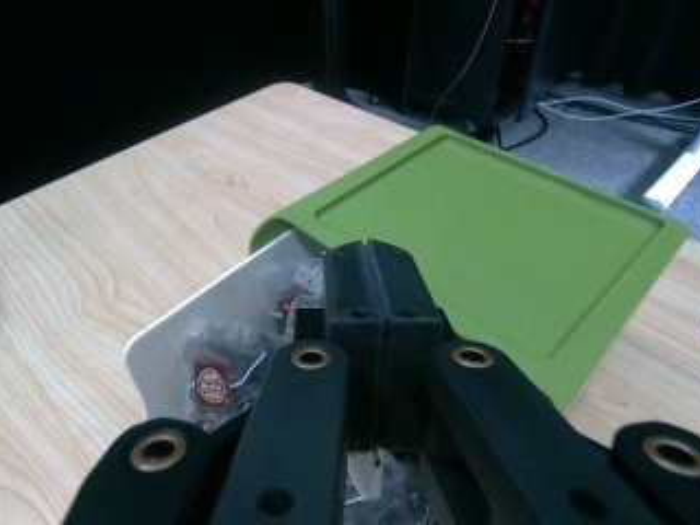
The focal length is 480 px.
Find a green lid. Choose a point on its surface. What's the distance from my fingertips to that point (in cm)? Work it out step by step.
Where the fingertips would meet: pixel (354, 289), depth: about 11.2 cm
Green lid: pixel (541, 254), depth: about 20.0 cm
Forward = object depth - fingertip depth = 20.0 - 11.2 = 8.8 cm
Right of the fingertips: about 8.6 cm
Down from the fingertips: about -1.0 cm
Straight-line distance = sqrt(forward^2 + right^2 + down^2) = sqrt(8.8^2 + 8.6^2 + (-1.0)^2) = 12.3 cm
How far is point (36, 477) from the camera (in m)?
0.265
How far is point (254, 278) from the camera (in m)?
0.223
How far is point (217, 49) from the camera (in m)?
1.199
